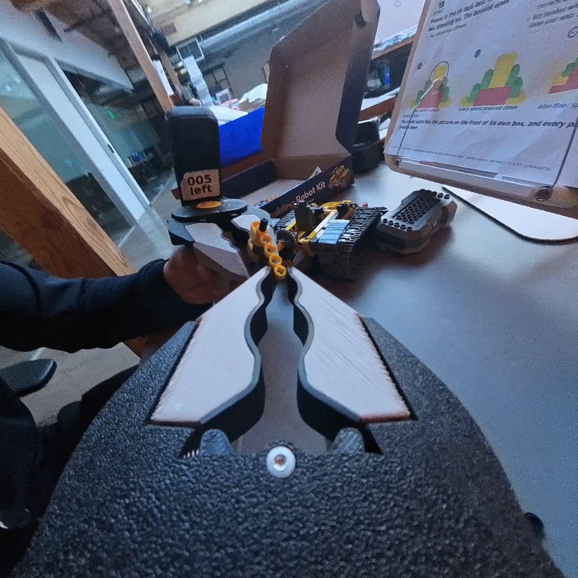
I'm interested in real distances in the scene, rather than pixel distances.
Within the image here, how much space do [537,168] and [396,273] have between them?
0.144 m

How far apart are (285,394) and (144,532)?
202 millimetres

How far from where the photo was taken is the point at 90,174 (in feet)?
12.954

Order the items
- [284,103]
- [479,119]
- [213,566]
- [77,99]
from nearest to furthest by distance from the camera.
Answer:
1. [213,566]
2. [479,119]
3. [284,103]
4. [77,99]

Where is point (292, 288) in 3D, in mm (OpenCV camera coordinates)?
(1, 0, 126)

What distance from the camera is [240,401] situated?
66 mm

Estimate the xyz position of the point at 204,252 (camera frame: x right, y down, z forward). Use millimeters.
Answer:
(-63, -26, 191)

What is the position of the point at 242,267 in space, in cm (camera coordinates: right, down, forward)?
(-3.2, -1.4, 17.3)

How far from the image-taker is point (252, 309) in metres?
0.100

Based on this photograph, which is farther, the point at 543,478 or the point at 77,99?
the point at 77,99

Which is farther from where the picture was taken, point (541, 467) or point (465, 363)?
point (465, 363)

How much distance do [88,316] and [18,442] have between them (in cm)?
15.9

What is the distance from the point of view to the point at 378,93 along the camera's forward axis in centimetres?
315.4

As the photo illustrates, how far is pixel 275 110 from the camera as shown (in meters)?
0.717

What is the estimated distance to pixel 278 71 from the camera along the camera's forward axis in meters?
0.689

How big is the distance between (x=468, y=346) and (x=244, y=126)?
2.627ft

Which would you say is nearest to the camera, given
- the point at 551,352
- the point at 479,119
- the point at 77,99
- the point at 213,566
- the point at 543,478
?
the point at 213,566

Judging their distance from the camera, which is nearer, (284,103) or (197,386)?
(197,386)

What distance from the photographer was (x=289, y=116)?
70.3 centimetres

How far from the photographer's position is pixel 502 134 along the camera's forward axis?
0.853 feet

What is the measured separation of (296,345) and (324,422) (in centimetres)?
20.5

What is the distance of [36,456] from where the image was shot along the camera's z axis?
0.305m

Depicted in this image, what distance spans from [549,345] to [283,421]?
21.0 cm
